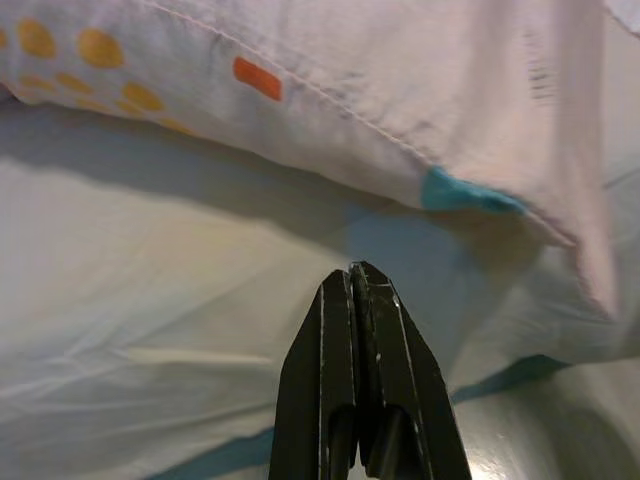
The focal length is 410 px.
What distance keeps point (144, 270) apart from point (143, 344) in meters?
0.035

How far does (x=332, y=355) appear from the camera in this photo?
0.075m

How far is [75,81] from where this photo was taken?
6.01 inches

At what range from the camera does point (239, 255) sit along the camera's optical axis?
0.623 feet

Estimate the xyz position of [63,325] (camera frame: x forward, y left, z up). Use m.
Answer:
(0.193, 0.122, -0.040)

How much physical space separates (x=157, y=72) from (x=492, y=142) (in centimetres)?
10.4

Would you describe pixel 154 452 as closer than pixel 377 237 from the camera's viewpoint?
No

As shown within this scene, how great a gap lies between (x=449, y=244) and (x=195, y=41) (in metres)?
0.130

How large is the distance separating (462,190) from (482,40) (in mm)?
43

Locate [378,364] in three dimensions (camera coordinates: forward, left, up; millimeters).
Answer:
(72, -10, -22)

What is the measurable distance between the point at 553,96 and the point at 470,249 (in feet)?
0.276

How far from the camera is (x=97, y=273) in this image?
0.198 m

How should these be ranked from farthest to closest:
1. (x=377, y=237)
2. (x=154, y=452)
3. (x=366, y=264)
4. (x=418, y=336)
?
(x=154, y=452), (x=377, y=237), (x=366, y=264), (x=418, y=336)

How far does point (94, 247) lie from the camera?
0.204 meters

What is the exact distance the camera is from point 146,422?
0.240 metres

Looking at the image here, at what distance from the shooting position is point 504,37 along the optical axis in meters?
0.116

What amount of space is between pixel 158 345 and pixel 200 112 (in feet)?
0.374

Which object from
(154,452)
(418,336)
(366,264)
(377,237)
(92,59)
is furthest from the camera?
(154,452)

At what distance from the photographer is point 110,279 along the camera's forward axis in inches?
7.73

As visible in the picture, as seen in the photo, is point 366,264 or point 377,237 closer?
point 366,264

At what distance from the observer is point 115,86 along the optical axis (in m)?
0.145

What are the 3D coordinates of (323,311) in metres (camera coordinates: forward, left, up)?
(0.085, 0.000, -0.014)
